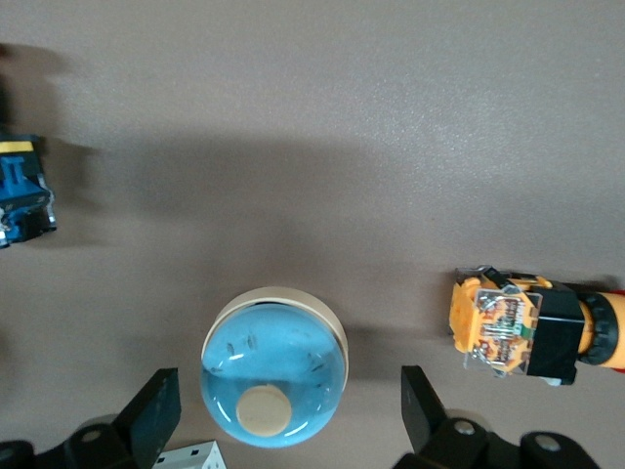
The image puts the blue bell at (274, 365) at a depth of 13.8 centimetres.
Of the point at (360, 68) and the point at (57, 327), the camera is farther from the point at (57, 327).
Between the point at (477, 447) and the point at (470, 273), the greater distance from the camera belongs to the point at (470, 273).
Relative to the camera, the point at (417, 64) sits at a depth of 14.6 centimetres.
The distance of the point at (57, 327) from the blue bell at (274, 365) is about 11.0 centimetres.
